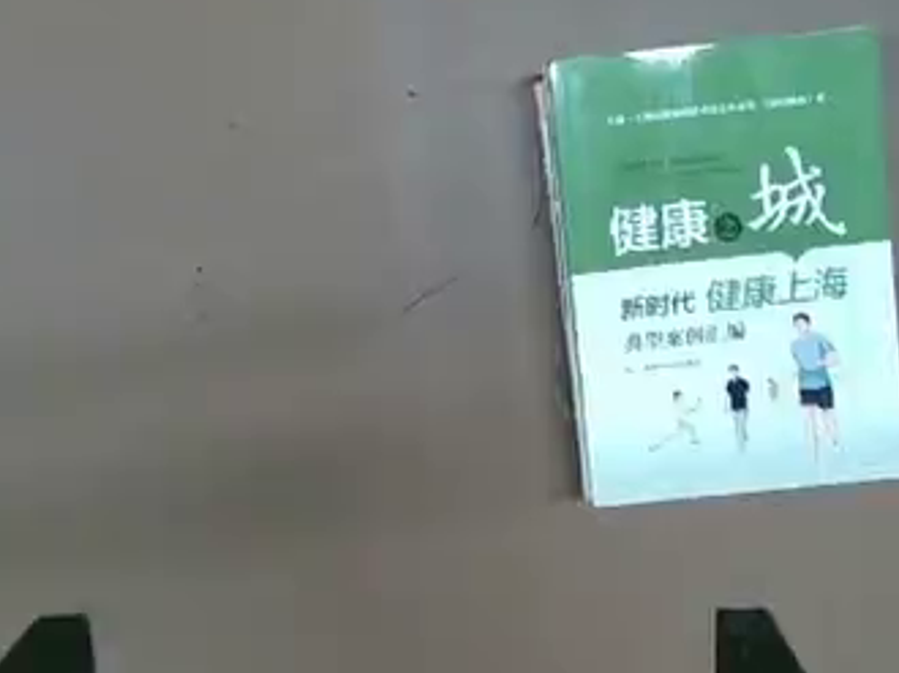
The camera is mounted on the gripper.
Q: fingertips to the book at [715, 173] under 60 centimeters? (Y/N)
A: Y
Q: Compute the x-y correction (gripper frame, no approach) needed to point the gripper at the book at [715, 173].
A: right: 13.5 centimeters; up: 4.7 centimeters
